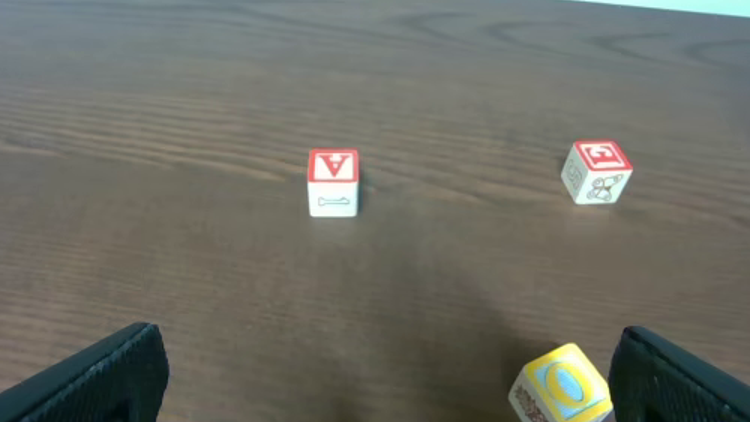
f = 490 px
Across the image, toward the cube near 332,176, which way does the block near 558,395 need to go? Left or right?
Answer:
Left.
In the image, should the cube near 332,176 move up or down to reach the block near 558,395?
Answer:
Down.
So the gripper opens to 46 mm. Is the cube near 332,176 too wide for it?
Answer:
Nope.
